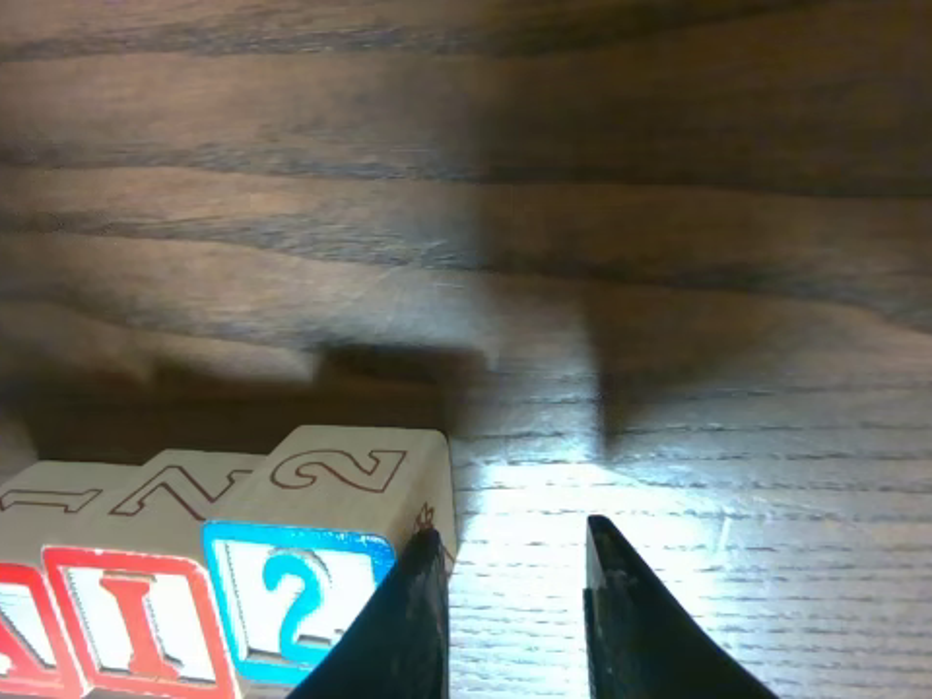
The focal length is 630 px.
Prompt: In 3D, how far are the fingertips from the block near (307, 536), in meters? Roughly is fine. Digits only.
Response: 0.03

